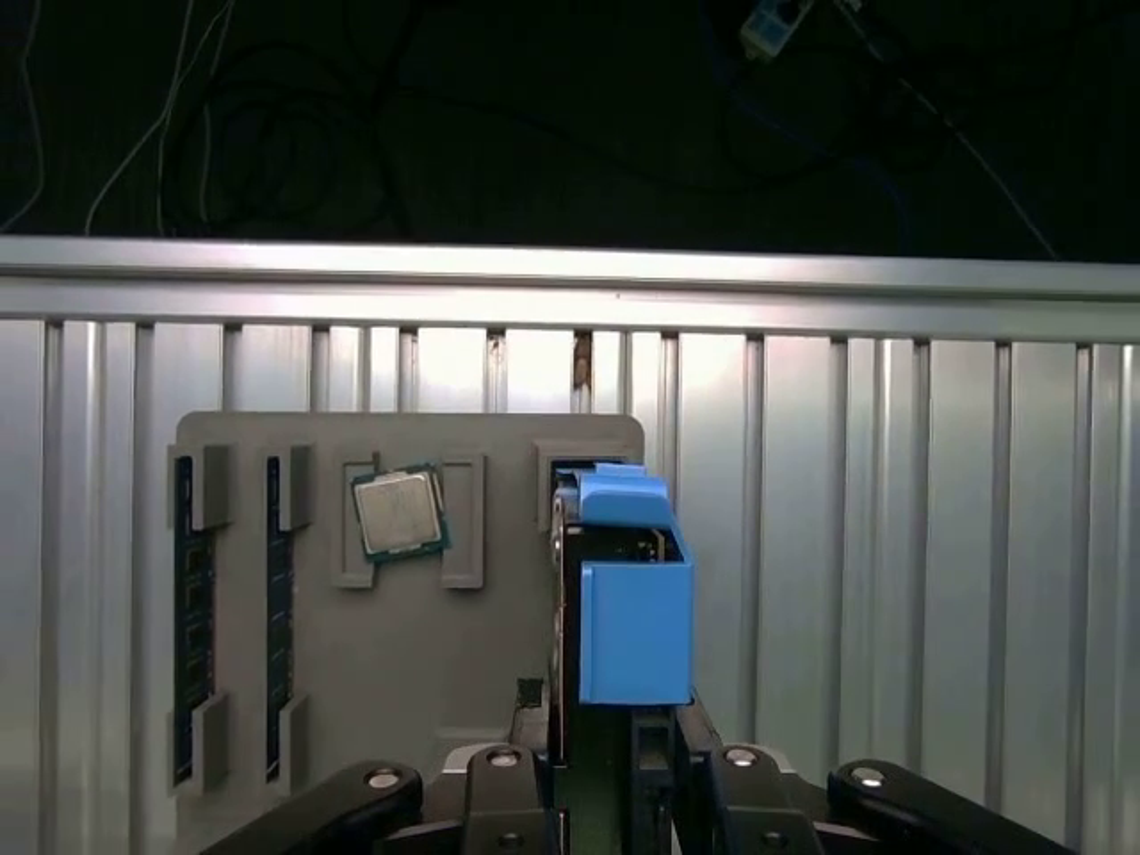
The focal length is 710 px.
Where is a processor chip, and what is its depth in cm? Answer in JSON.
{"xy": [396, 513], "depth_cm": 30.1}
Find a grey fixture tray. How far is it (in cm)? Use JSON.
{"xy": [480, 684], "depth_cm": 31.4}
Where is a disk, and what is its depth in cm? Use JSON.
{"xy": [633, 597], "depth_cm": 12.1}
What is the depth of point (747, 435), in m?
0.328
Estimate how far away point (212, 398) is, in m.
0.318
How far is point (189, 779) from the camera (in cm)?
29.1
